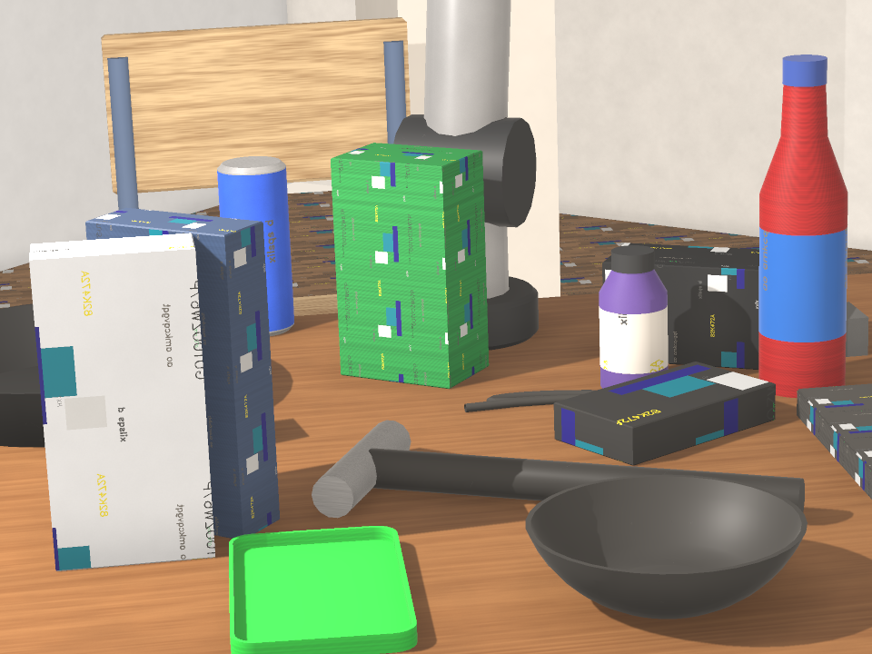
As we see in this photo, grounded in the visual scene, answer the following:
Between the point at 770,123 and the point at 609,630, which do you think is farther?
the point at 770,123

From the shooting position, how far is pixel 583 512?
50.42 inches

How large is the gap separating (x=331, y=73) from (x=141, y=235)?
1.853 metres

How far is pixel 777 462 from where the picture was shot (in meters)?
1.439

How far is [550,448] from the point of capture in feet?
4.861

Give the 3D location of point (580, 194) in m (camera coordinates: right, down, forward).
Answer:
(0.364, -0.332, 5.701)

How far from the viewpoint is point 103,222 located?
1.331m

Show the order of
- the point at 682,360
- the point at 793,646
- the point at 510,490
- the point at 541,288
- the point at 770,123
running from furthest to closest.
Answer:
the point at 770,123
the point at 541,288
the point at 682,360
the point at 510,490
the point at 793,646

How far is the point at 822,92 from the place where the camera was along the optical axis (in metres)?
1.528

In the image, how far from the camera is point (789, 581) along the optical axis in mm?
1249

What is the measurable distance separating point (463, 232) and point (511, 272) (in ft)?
6.034

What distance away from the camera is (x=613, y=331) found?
5.184 feet

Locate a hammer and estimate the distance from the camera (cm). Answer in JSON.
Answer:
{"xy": [481, 474], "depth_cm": 138.1}

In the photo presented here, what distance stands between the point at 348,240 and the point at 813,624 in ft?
1.802

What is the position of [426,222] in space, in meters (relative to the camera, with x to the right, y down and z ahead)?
(-0.007, -0.073, 1.588)

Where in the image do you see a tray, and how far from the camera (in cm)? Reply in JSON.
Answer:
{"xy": [320, 592], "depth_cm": 124.9}

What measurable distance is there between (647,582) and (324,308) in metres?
2.037

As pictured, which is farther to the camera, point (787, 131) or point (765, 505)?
point (787, 131)

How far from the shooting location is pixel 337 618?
1.214 m
